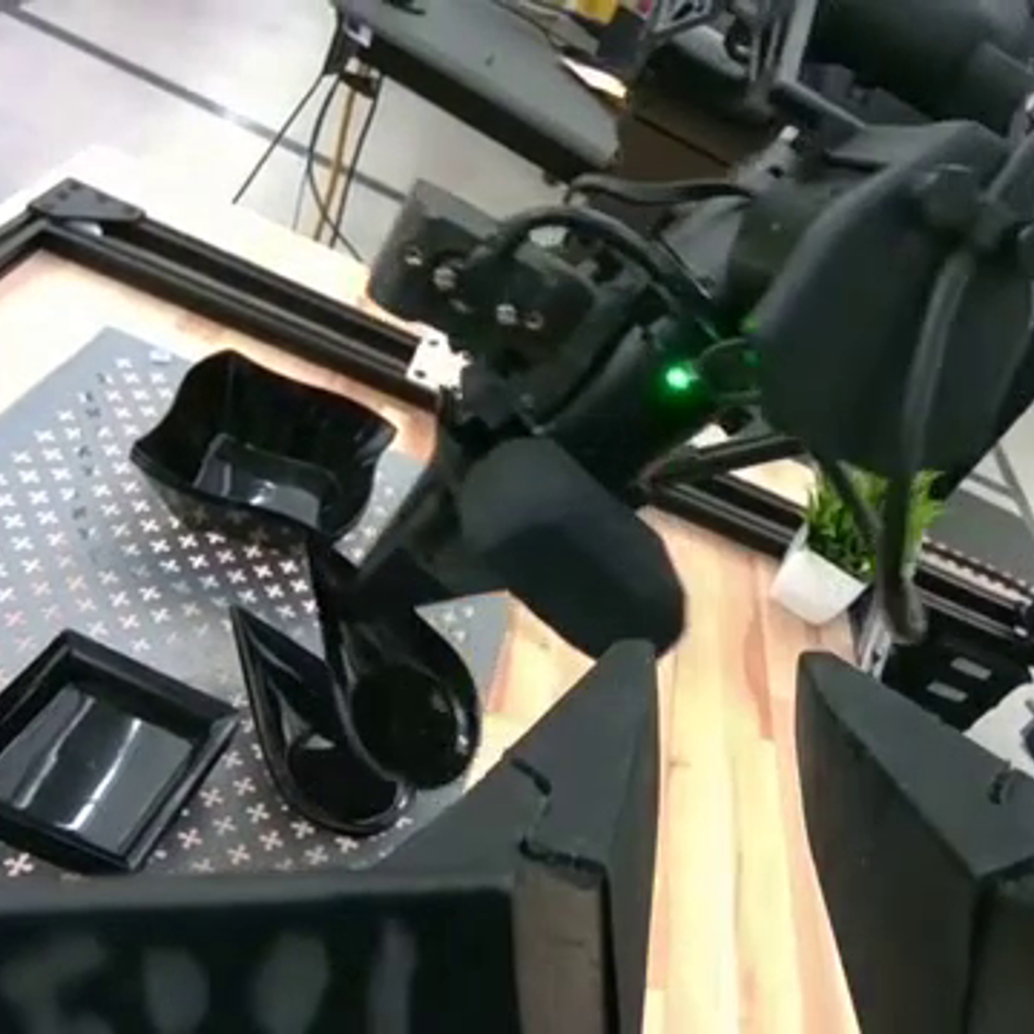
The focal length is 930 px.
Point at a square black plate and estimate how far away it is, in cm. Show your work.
Pixel: (67, 774)
Edges: (28, 852), (122, 655)
Span in the image = √((122 − 28)² + (852 − 655)²) = 218 px
True span ≈ 6.5 cm
Distance = focal length × true span ÷ span in the image = 930 × 6.5 ÷ 218 = 27.7 cm
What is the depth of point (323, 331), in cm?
76.3
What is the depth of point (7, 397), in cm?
57.7
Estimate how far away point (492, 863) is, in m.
0.059
